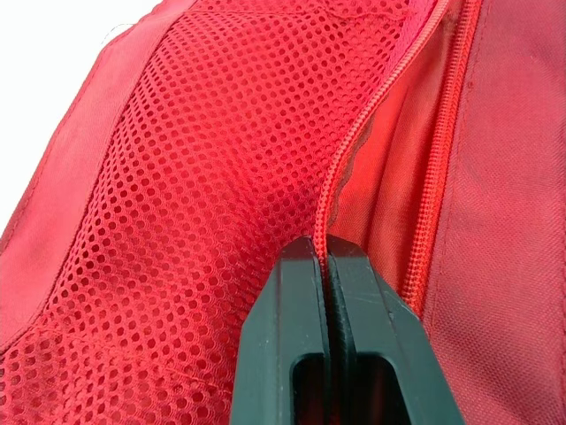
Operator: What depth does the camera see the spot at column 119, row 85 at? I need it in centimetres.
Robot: about 13.8 cm
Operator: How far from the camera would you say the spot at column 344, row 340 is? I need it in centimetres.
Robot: about 6.0 cm
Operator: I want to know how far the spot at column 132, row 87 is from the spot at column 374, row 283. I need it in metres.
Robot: about 0.112 m
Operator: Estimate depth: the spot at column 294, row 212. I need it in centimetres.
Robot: about 10.9 cm
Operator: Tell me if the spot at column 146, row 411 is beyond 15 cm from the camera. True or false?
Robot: false
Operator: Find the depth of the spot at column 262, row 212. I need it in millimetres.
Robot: about 109 mm
